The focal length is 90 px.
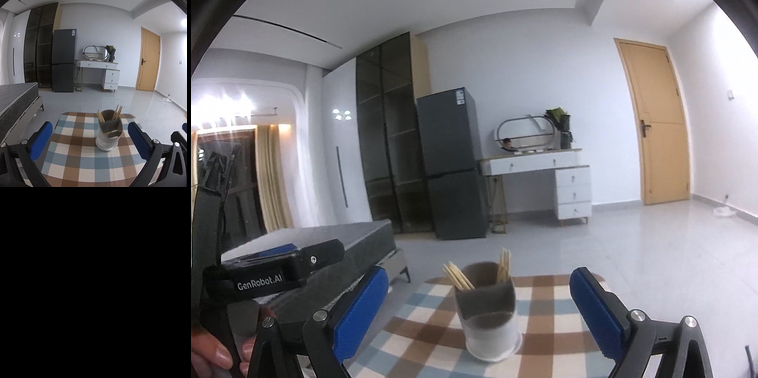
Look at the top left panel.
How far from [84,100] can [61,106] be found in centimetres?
46.8

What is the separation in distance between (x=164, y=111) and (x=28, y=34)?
11.777 feet

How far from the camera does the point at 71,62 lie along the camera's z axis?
1.687 metres

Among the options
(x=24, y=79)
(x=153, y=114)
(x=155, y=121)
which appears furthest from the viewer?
(x=24, y=79)

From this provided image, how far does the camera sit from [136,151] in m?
0.354

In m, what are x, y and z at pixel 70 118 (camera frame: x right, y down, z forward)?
(-0.155, 0.175, 0.578)

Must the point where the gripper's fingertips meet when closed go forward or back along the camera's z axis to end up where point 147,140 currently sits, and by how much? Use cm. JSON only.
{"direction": "back", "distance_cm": 6.4}

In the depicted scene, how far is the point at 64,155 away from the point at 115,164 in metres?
0.235

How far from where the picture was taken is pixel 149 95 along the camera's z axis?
2307 mm

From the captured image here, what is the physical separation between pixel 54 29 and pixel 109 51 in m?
1.443

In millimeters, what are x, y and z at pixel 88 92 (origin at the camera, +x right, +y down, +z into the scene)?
(-111, -28, 2051)

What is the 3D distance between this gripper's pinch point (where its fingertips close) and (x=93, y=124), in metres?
0.456

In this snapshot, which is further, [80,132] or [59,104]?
[59,104]

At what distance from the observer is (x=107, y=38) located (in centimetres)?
202.1

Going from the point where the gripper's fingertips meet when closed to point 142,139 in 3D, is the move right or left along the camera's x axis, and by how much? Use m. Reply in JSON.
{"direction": "right", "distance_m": 0.055}

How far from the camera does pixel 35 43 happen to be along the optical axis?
1462 millimetres

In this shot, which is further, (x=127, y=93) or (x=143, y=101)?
(x=127, y=93)

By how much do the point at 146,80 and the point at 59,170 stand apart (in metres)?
3.182

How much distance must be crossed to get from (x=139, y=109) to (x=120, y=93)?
2.651 ft

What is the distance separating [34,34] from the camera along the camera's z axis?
1366 mm

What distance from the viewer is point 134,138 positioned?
8.5 centimetres

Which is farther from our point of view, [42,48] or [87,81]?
[87,81]

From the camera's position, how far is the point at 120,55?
7.333 feet

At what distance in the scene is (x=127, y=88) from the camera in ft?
8.624

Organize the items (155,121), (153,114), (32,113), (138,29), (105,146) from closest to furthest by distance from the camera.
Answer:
(105,146), (32,113), (155,121), (153,114), (138,29)

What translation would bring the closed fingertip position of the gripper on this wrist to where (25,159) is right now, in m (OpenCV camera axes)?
(-0.044, 0.007, -0.091)

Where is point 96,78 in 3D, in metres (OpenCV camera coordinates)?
(0.075, -0.404, 2.443)
